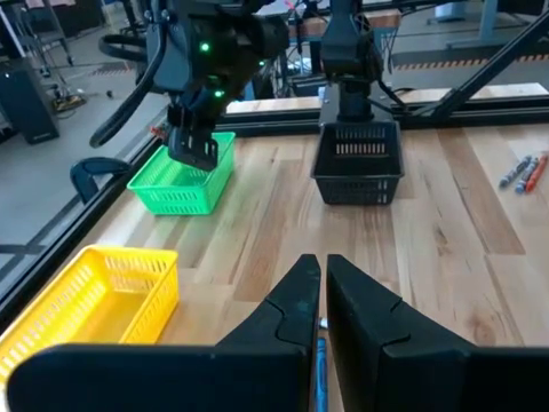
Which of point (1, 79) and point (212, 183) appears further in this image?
point (1, 79)

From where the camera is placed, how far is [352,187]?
45.4 cm

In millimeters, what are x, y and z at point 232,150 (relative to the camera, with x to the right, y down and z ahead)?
(-66, -88, 593)

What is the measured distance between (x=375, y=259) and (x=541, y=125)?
41.5 cm

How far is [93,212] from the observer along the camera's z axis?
1.772 feet

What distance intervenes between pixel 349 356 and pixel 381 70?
23.50 inches

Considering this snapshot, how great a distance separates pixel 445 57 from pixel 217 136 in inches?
134.15

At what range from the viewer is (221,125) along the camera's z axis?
0.71m

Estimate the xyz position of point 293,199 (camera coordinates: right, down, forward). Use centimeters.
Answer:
(2.7, -0.9, 51.6)

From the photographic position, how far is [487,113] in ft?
1.98

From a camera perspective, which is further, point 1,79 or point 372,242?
point 1,79

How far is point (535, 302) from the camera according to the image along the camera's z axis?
1.069 feet

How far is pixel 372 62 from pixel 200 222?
357 millimetres

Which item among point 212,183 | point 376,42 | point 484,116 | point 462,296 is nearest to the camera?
point 462,296

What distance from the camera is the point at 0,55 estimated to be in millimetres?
3592

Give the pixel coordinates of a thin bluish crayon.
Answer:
(320, 357)

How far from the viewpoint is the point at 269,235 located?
46.1 centimetres

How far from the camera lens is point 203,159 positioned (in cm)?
41.7
